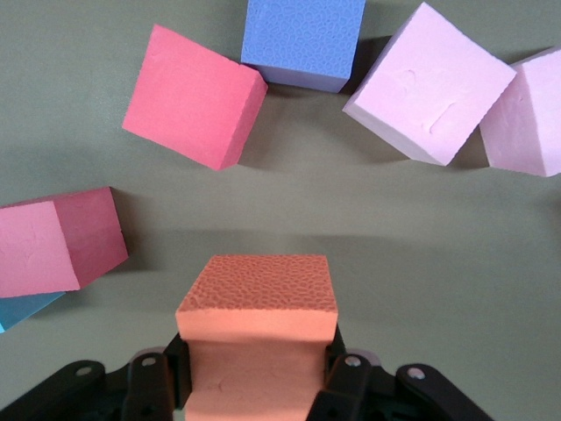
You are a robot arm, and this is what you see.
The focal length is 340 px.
A straight line from the surface at (99, 102) to the surface at (143, 173) would be 0.060 metres long.
Between the surface at (452, 123) and the surface at (117, 108), the one that lies farther from the camera is the surface at (117, 108).
Of the two, the surface at (305, 339) and the surface at (143, 173), the farther is the surface at (143, 173).
The z-distance from the camera to the surface at (99, 102) is 0.251 metres.
From where the picture was taken, the surface at (69, 147) is about 0.260 metres away.
The depth at the surface at (344, 74) is 0.180 metres.
